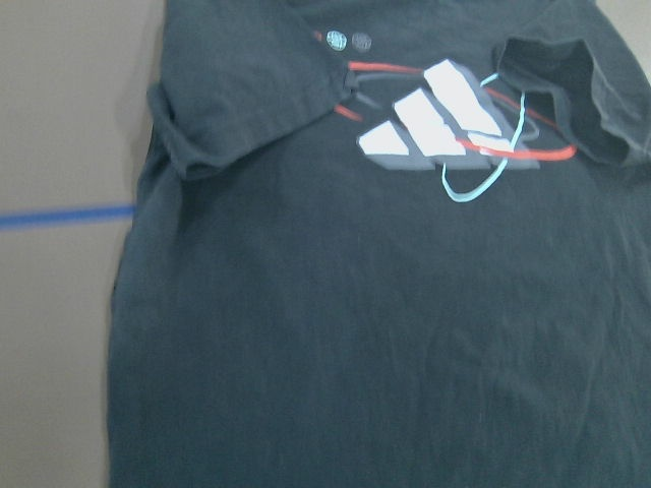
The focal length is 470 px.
Q: Find the depth of point (x=19, y=23). Roughly is fine.
A: about 12 inches
Q: Please report the distance between the lens and point (x=419, y=400). Roughly is fine.
A: about 12 inches
Q: Say which is nearer to the lens: point (x=493, y=317) or point (x=366, y=418).
A: point (x=366, y=418)
Q: Is point (x=194, y=333) nearer to the camera than point (x=321, y=20), or the other way round?
A: point (x=194, y=333)
Q: What distance is point (x=320, y=115) from the camera at? Roughly is fine.
A: about 14 inches
